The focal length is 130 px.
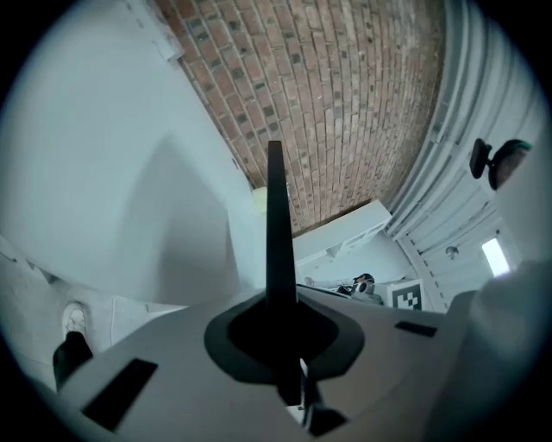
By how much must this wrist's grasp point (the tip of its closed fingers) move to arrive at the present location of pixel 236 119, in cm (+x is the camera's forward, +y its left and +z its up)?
(34.6, 17.4, 48.8)

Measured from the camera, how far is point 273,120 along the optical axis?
0.503 m

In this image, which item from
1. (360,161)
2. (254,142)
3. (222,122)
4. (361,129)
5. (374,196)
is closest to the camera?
(222,122)

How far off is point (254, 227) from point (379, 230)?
1.659 meters

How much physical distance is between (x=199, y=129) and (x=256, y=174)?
458mm

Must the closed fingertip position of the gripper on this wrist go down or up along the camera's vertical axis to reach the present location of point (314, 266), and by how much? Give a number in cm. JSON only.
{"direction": "down", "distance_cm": 62.6}

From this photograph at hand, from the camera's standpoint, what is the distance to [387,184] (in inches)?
47.79

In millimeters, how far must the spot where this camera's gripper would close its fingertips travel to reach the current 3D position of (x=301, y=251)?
1198

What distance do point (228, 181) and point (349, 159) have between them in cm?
86.1

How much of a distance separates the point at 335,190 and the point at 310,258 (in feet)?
2.266

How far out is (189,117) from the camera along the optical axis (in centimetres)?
22.1

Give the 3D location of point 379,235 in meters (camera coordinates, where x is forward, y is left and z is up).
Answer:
(2.102, -1.992, -0.254)

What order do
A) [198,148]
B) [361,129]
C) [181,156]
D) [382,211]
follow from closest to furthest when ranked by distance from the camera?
[181,156], [198,148], [361,129], [382,211]

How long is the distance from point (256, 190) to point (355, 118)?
2.322ft

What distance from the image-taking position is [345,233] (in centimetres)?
121.5

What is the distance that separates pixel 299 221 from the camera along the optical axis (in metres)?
1.253

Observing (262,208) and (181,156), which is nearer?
(181,156)

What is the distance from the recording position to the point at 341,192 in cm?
109.3

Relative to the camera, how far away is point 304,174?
32.09 inches

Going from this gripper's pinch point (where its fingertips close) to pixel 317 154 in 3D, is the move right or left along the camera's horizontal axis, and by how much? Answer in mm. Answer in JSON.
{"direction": "right", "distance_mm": 243}

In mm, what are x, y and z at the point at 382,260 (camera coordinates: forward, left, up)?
(1904, -1911, -688)

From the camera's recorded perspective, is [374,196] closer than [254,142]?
No

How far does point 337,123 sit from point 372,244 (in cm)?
227.3

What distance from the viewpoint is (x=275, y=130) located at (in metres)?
0.545

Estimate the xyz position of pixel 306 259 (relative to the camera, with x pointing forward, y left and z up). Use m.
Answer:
(1.245, -0.304, -0.372)

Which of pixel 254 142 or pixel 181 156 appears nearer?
pixel 181 156

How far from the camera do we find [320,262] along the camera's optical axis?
1.811m
